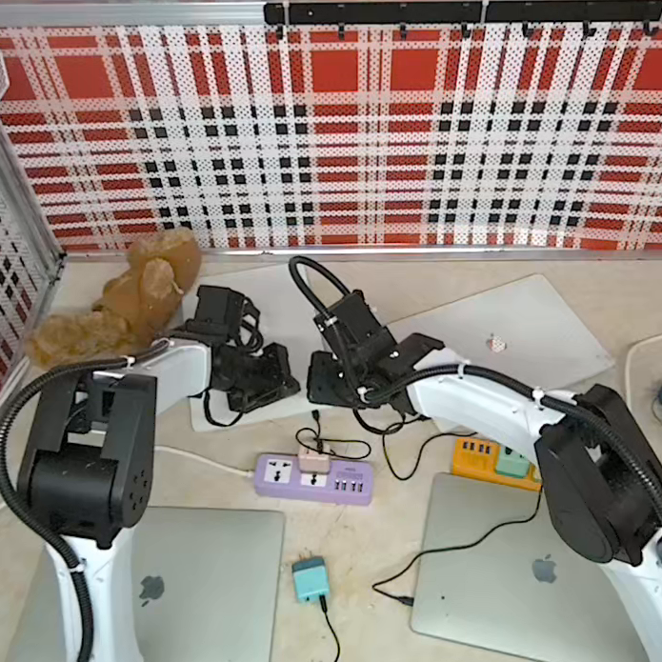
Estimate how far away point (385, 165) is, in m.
1.157
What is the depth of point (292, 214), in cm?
123.8
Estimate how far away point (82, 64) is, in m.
0.987
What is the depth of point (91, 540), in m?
0.578
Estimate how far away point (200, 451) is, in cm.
99.0
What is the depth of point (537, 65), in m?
1.007
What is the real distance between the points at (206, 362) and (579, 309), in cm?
65.0
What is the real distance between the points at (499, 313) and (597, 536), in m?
0.600
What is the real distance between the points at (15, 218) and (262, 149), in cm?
42.7
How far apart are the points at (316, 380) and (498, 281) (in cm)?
44.0
